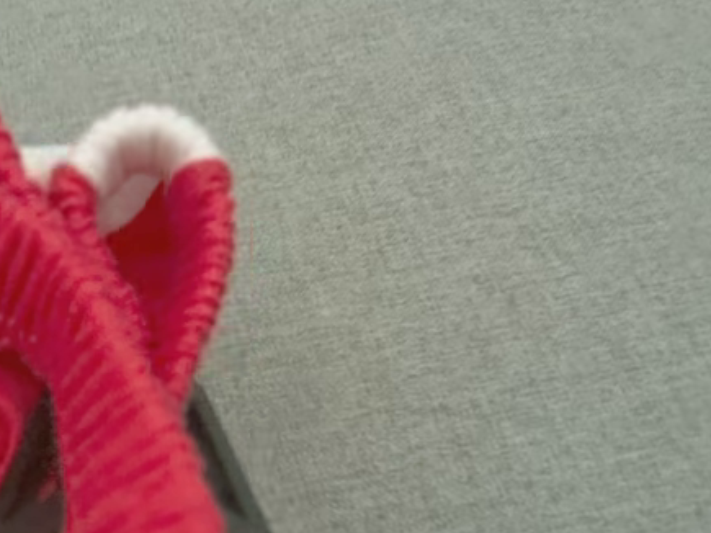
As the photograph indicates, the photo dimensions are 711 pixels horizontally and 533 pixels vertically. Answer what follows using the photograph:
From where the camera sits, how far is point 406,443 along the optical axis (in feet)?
0.553

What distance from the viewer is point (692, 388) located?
185 mm

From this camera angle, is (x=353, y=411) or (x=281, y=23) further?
(x=281, y=23)

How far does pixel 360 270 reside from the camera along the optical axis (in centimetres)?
19.4

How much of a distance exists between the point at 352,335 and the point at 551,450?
0.144ft

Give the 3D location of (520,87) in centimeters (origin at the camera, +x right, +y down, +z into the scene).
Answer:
(4.1, -4.6, 24.0)

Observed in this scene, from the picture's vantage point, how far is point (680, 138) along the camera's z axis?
23.1 centimetres

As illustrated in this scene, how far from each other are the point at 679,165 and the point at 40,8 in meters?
0.188

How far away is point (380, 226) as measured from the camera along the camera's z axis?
204mm

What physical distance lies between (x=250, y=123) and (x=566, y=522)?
0.123 m

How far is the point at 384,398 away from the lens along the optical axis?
0.175 m

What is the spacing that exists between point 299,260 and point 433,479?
59 mm

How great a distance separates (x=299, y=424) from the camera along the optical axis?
0.168 metres

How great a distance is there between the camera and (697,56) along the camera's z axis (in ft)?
0.832

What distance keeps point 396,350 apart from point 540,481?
37mm

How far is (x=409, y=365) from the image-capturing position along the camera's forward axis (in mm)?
180

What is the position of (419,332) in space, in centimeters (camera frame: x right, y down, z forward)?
(1.3, 1.4, 18.6)

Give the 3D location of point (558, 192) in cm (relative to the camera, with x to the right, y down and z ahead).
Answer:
(4.5, -1.7, 21.6)

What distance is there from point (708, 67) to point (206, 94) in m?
0.130
